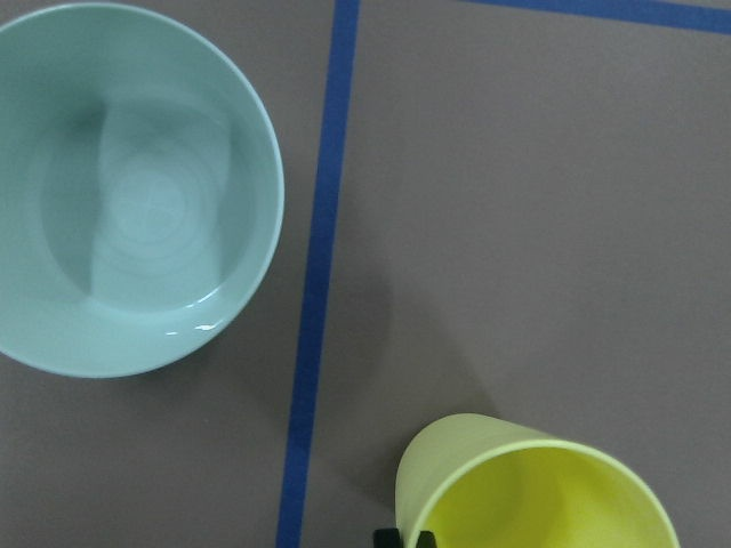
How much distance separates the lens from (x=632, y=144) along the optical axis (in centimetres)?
22.1

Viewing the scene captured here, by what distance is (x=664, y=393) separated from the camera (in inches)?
8.95

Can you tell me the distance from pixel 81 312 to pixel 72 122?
0.074 meters

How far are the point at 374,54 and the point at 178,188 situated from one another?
9.7 cm

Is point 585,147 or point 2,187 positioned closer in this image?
point 2,187

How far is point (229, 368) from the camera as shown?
0.725 ft

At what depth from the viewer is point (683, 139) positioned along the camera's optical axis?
22.3 centimetres

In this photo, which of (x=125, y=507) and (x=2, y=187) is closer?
(x=2, y=187)

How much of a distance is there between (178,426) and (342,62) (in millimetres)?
164

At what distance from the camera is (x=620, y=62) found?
0.719 feet

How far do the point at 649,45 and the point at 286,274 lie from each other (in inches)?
7.05

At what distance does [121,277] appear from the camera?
0.217 m

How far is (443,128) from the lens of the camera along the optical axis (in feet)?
0.714

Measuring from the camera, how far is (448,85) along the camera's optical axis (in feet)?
0.712

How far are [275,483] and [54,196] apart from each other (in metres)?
0.148

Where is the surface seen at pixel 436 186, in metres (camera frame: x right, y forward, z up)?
(0.029, 0.219, 0.037)

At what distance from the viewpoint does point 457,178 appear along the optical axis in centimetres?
21.9

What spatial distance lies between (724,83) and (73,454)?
31.4cm

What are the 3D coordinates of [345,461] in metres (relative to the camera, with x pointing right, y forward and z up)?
(-0.009, 0.227, -0.079)

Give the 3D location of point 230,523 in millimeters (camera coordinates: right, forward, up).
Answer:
(-58, 225, -105)

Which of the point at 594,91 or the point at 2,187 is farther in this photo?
the point at 594,91
